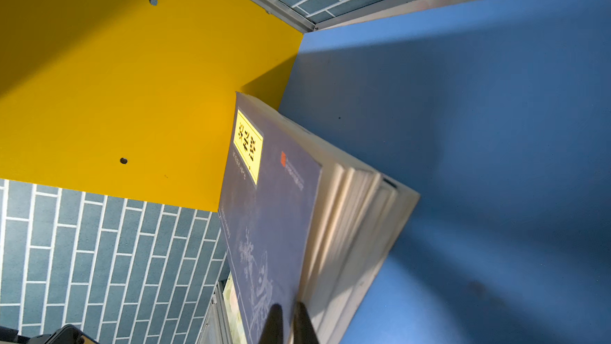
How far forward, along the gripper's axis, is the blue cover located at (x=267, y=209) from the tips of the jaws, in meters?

Estimated 0.045 m.

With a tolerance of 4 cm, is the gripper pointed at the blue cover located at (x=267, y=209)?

Yes.

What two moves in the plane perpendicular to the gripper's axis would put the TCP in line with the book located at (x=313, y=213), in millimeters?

Move 13 mm to the right and 38 mm up.

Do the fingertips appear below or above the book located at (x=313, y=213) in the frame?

The fingertips appear below the book located at (x=313, y=213) in the frame.

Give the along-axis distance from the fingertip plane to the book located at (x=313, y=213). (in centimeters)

1.1 cm forward.

